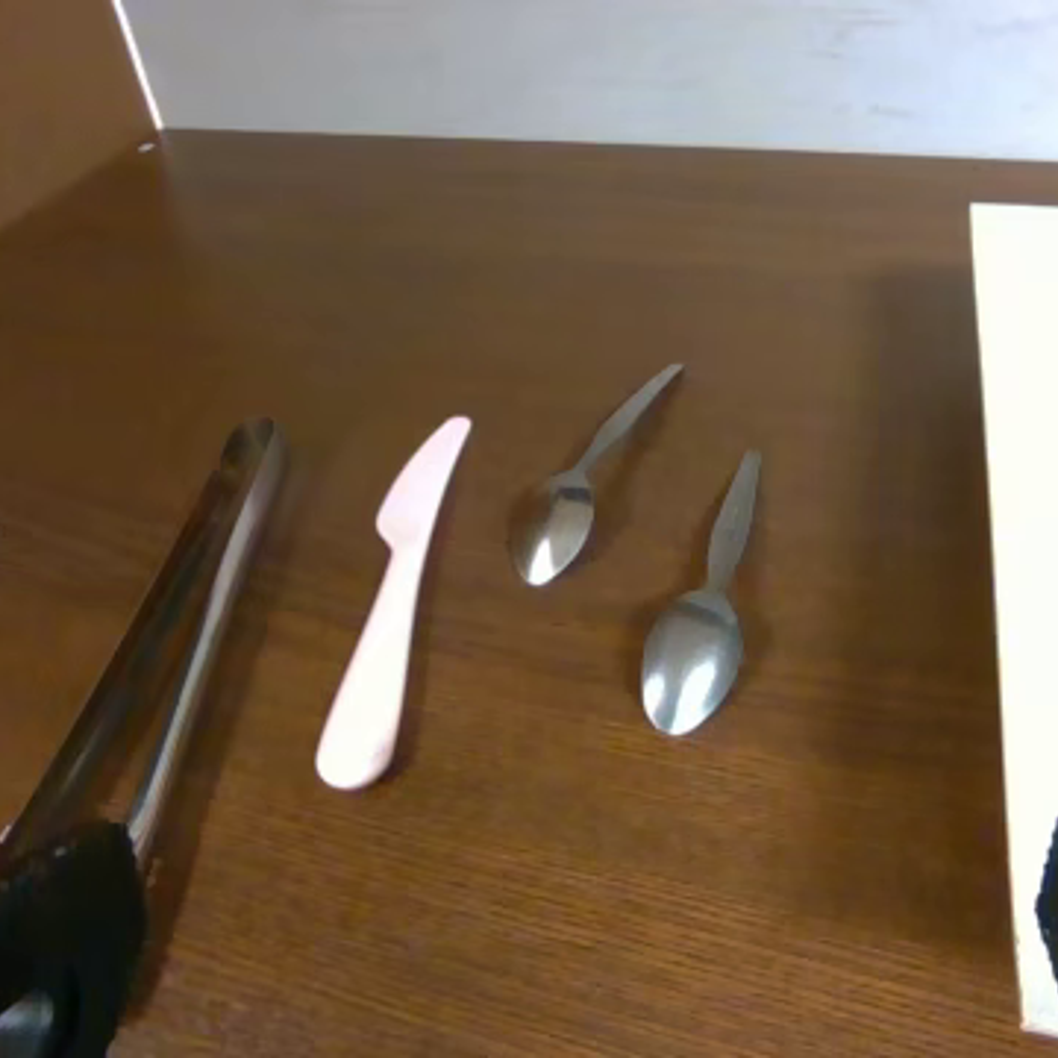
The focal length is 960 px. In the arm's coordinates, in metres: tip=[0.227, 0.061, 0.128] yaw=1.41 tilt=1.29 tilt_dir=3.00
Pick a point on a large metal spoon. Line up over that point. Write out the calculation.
Large metal spoon: at (692, 650)
Going straight down, the gripper lands: below the picture
Offset right in the picture ≈ 0.019 m
Offset up in the picture ≈ 0.132 m
Picture right, in the arm's axes = (cos(yaw), sin(yaw)) = (cos(1.41), sin(1.41)) = (0.160, 0.987)
Picture up, in the arm's axes = (-sin(yaw), cos(yaw)) = (-0.987, 0.160)
Move = offset right × picture right + offset up × picture up = 0.019 × (0.160, 0.987) + 0.132 × (-0.987, 0.160) = (-0.127, 0.040) m
New position = tip + move = (0.227, 0.061) + (-0.127, 0.040) = (0.100, 0.101) m
Length of the move = √((-0.127)² + 0.040²) = 0.133 m
Lined up before moving (within 0.02 m)? 0.133 ≥ 0.02, so no
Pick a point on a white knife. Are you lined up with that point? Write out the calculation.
White knife: at (365, 715)
Going straight down, the gripper lands: below the picture
Offset right in the picture ≈ -0.076 m
Offset up in the picture ≈ 0.120 m
Picture right, in the arm's axes = (cos(yaw), sin(yaw)) = (cos(1.41), sin(1.41)) = (0.160, 0.987)
Picture up, in the arm's axes = (-sin(yaw), cos(yaw)) = (-0.987, 0.160)
Move = offset right × picture right + offset up × picture up = -0.076 × (0.160, 0.987) + 0.120 × (-0.987, 0.160) = (-0.131, -0.056) m
New position = tip + move = (0.227, 0.061) + (-0.131, -0.056) = (0.096, 0.005) m
Length of the move = √((-0.131)² + (-0.056)²) = 0.142 m
Lined up (within 0.02 m)? 0.142 ≥ 0.02, so no
